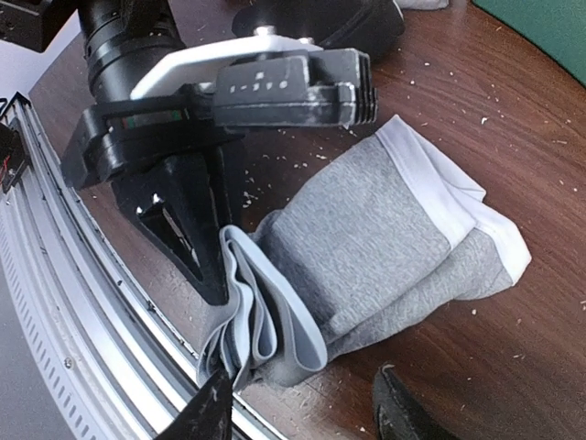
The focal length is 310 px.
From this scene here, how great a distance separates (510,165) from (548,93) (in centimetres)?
9.0

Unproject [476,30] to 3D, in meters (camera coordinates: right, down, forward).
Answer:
(0.165, -0.171, 0.217)

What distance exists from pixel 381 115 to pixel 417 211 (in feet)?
0.307

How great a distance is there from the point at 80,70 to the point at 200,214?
453mm

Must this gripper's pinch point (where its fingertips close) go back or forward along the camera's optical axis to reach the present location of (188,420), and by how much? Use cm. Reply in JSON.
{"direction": "back", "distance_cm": 3.0}

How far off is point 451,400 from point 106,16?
28.2 centimetres

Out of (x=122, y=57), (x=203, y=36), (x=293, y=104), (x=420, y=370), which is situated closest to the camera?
(x=293, y=104)

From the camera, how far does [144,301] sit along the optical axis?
0.233 m

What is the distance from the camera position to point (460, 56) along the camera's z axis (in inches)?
8.30

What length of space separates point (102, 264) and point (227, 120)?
22.1 cm

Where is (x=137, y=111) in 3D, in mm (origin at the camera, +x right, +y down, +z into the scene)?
(-64, -43, 109)

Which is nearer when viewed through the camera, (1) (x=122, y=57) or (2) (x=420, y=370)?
(1) (x=122, y=57)

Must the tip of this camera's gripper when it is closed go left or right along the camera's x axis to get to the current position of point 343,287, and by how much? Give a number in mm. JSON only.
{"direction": "right", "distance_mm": 22}

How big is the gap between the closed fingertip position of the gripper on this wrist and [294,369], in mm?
40

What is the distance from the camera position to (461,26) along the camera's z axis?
8.74 inches

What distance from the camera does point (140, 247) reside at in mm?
223

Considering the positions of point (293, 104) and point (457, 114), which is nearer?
point (293, 104)

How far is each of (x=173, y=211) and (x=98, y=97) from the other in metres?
0.076

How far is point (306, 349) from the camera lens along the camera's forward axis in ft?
0.433

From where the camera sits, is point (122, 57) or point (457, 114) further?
point (457, 114)

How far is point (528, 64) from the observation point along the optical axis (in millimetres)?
193

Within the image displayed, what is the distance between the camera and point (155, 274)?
21.1cm

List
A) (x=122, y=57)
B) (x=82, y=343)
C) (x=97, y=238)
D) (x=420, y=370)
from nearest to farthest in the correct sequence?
1. (x=122, y=57)
2. (x=420, y=370)
3. (x=82, y=343)
4. (x=97, y=238)

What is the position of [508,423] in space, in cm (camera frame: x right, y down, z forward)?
(12.3, 11.9, 12.3)

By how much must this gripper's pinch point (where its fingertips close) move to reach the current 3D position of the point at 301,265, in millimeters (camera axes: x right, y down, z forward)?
(1, -30, 71)

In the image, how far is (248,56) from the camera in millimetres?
90

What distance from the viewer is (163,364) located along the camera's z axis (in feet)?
0.639
